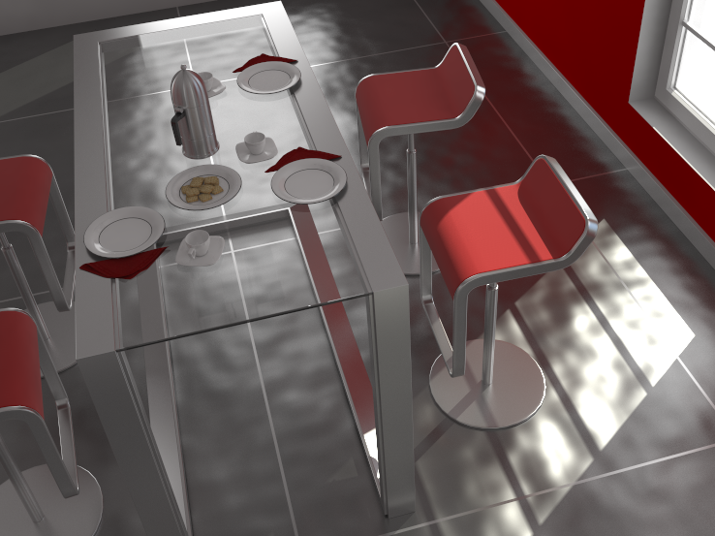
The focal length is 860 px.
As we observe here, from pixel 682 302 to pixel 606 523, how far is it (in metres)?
1.07

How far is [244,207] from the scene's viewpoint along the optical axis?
237 centimetres

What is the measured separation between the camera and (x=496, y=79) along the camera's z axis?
4723mm

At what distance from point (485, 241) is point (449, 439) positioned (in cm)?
77

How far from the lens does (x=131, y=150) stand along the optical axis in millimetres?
2614

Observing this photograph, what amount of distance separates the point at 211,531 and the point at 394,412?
0.80 metres

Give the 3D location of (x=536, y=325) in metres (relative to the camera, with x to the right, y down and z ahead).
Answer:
(0.69, 0.22, 3.34)

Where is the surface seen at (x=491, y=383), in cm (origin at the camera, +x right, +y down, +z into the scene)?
(49, 42, 313)

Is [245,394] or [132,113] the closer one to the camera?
[132,113]

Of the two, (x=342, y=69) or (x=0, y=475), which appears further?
(x=342, y=69)

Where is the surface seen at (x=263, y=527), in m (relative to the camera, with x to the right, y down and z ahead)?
(-0.30, 0.82, 2.77)

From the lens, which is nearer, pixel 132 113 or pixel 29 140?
pixel 132 113

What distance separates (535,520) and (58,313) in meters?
2.05

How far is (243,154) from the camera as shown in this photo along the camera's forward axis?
2.54 m

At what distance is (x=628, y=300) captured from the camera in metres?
3.41

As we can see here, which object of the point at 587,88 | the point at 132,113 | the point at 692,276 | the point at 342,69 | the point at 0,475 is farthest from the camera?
the point at 342,69

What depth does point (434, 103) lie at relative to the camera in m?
3.20

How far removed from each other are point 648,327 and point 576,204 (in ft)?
3.25

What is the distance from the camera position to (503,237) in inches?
103

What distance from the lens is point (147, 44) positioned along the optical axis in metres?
3.13

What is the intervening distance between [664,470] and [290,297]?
150cm

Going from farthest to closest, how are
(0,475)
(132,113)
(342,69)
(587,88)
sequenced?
(342,69) > (587,88) > (0,475) > (132,113)

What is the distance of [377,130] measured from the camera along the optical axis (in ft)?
10.2
